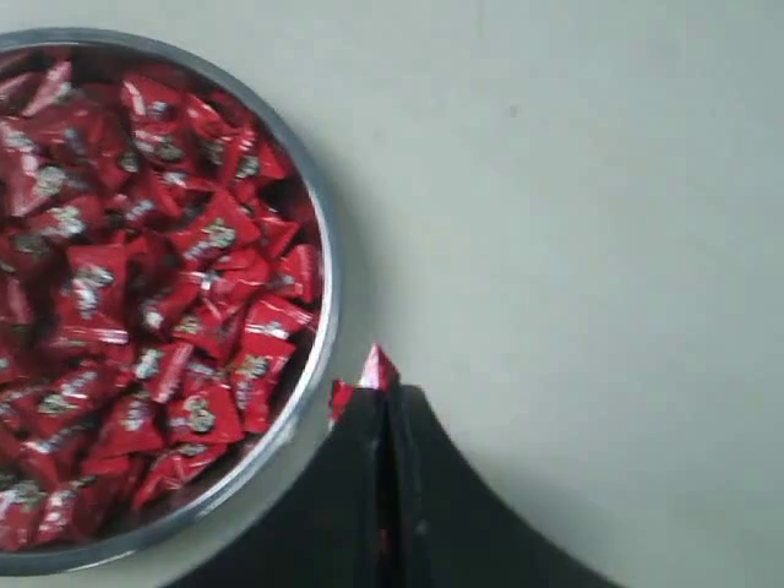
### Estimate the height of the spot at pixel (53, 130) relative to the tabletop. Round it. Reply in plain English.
Relative to the tabletop, the height of the spot at pixel (53, 130) is 3 cm.

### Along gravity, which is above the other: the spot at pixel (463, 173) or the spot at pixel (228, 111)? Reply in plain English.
Of the spot at pixel (463, 173) and the spot at pixel (228, 111), the spot at pixel (228, 111) is higher.

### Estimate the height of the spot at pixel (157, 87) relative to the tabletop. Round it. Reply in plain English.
The spot at pixel (157, 87) is 2 cm above the tabletop.

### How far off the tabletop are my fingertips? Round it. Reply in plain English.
The tool tip's height over the tabletop is 20 cm.

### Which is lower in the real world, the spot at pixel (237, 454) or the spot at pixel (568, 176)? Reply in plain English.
Of the spot at pixel (237, 454) and the spot at pixel (568, 176), the spot at pixel (568, 176) is lower.

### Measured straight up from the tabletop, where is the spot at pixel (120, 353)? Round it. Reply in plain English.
Relative to the tabletop, the height of the spot at pixel (120, 353) is 2 cm.

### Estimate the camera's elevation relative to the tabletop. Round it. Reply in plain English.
The lens's height over the tabletop is 32 cm.

